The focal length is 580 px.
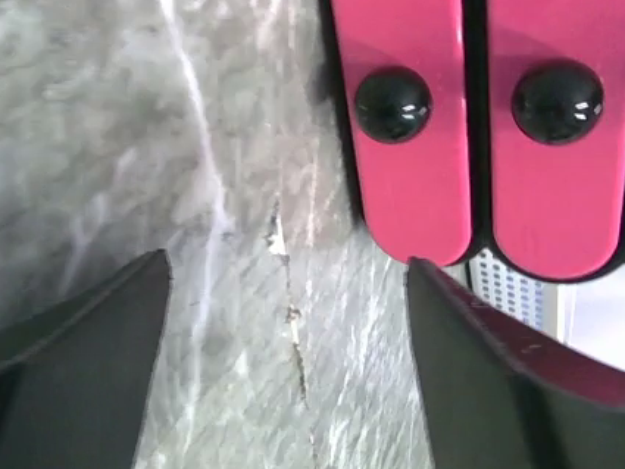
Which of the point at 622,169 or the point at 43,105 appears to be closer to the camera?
the point at 43,105

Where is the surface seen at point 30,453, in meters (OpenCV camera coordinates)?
(-0.038, 0.030, 0.079)

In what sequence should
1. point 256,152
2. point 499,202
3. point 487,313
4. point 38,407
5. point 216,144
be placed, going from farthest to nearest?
point 499,202 → point 256,152 → point 216,144 → point 487,313 → point 38,407

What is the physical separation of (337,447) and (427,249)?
11.6 cm

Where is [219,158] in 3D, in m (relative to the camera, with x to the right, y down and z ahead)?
(-0.030, -0.025, 0.184)

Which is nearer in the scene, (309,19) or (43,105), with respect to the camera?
(43,105)

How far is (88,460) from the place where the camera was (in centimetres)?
10.0

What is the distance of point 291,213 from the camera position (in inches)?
9.09

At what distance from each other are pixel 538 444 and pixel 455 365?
0.121ft

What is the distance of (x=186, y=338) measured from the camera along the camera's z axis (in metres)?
0.180

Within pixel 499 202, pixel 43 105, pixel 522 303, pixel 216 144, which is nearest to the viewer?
pixel 43 105

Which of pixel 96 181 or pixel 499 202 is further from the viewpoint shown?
pixel 499 202

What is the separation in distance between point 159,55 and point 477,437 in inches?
4.82

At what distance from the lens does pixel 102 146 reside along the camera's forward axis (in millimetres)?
141

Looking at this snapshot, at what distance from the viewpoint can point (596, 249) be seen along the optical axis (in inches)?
9.51

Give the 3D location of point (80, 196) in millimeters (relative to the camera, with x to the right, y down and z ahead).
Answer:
(-56, -9, 137)

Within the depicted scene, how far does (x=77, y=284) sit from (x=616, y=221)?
0.663 feet

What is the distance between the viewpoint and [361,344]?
1.044 ft

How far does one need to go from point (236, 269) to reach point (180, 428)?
5.3cm

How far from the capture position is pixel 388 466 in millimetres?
388

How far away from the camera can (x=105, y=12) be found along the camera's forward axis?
0.136 meters

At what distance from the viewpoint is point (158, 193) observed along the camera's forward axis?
0.161 m
